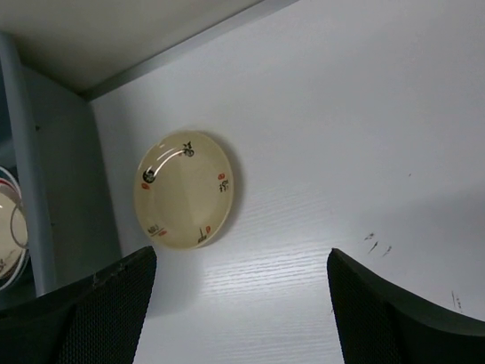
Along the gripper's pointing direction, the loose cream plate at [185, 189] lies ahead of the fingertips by 0.230 meters.
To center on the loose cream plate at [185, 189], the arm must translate left.
